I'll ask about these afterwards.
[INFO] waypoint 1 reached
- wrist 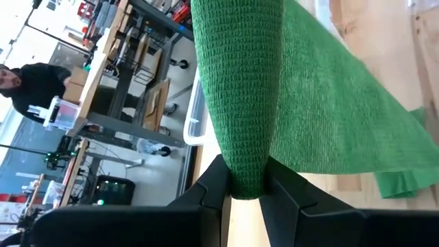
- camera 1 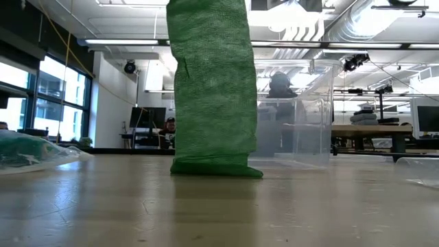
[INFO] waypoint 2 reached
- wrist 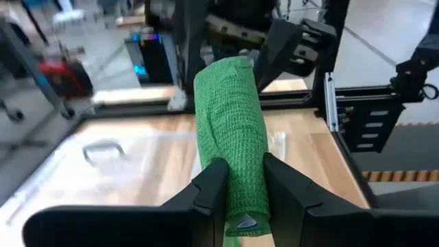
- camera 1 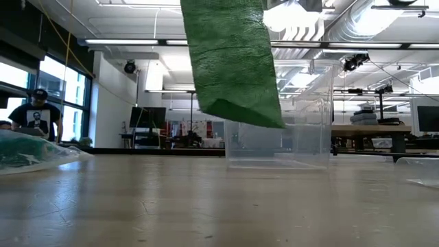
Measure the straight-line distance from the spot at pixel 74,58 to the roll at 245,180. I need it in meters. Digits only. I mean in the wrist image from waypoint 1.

4.25

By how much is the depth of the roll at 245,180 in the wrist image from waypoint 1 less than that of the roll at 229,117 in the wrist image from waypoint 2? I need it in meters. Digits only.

0.03

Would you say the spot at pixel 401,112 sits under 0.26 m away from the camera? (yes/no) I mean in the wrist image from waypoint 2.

no

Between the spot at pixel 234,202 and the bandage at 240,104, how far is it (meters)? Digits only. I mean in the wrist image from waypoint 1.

0.41

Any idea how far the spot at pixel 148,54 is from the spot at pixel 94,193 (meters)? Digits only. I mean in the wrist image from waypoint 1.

1.97

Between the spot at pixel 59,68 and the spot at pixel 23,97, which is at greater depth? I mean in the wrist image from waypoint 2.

spot at pixel 23,97

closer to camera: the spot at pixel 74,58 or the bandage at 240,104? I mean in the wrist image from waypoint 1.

bandage at 240,104

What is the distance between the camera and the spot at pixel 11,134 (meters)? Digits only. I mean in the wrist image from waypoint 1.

3.21

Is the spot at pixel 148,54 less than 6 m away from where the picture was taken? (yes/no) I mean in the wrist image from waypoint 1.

yes

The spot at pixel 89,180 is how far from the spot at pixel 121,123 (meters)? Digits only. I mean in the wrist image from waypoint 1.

1.60

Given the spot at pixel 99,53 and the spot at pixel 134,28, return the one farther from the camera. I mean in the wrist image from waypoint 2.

spot at pixel 99,53

